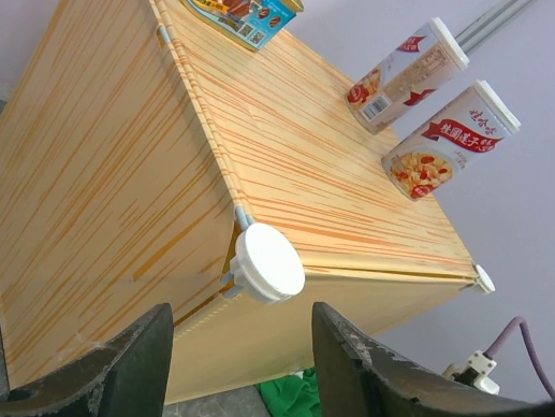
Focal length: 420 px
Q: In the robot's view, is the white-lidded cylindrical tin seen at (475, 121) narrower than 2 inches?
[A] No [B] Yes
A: A
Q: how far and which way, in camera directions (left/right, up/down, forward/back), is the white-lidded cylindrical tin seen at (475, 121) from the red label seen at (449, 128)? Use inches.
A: 0.7 inches to the right; 0.1 inches up; 0.5 inches back.
